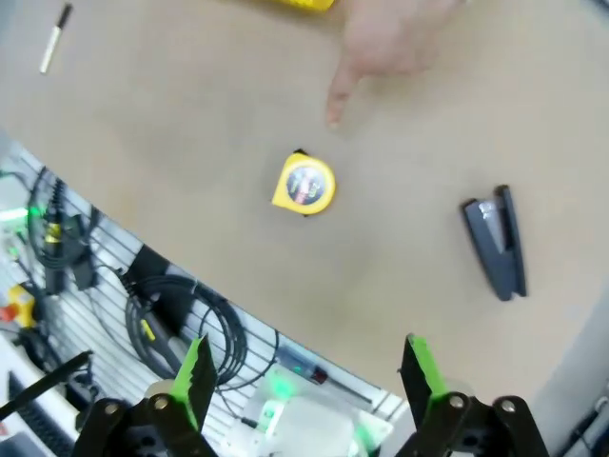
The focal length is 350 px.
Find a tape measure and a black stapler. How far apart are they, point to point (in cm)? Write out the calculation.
Tape measure: at (305, 189), depth ≈ 34.8 cm
Black stapler: at (491, 218), depth ≈ 31.6 cm
Gap in the image plane ≈ 19.1 cm
Depth gap = 34.8 - 31.6 = 3.2 cm
Straight-line distance = sqrt(gap in the image plane^2 + depth gap^2) = sqrt(19.1^2 + 3.2^2) = 19.4 cm
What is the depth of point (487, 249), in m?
0.317
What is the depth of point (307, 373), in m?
0.531
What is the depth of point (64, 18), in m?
0.408
